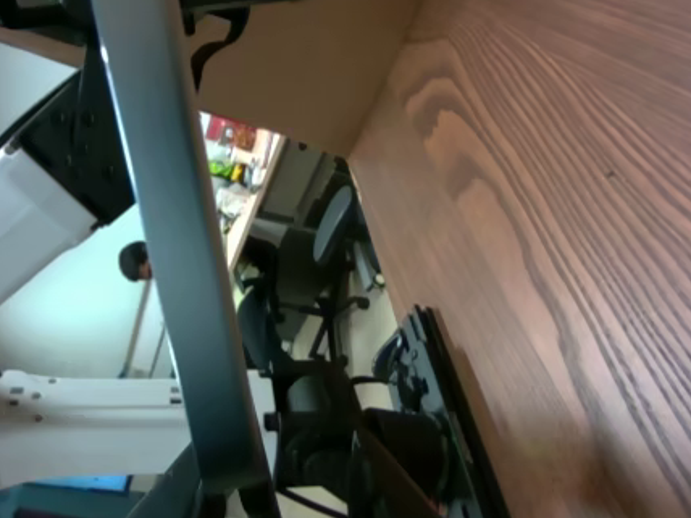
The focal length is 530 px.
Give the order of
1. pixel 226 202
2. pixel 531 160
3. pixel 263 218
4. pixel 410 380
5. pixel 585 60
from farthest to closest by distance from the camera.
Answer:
1. pixel 263 218
2. pixel 226 202
3. pixel 410 380
4. pixel 531 160
5. pixel 585 60

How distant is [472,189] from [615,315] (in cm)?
20.1

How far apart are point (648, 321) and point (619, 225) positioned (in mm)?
65

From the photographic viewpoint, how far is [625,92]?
1.194 feet

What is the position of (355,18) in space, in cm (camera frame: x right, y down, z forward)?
(1.2, -31.3, 68.7)

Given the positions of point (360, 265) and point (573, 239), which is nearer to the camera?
point (573, 239)

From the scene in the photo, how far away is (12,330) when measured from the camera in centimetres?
284.4

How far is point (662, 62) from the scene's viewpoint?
13.51 inches

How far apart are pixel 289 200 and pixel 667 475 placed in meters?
2.04

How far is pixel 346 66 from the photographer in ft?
2.39

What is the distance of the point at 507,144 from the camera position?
467 mm

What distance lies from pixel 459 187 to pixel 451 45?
0.611ft

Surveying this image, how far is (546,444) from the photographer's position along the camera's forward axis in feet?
1.18

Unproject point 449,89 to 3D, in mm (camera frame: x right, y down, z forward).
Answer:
(111, -184, 582)

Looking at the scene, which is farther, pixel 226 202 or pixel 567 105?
pixel 226 202

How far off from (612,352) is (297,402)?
0.653 ft

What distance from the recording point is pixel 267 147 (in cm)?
202.4

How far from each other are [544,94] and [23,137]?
38.1 cm

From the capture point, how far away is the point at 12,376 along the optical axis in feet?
1.07

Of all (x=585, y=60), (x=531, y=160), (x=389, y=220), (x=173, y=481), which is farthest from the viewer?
(x=389, y=220)

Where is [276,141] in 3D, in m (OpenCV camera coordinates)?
(-0.256, -0.434, 1.914)

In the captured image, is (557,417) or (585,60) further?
(585,60)

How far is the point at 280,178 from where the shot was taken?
2.14 meters
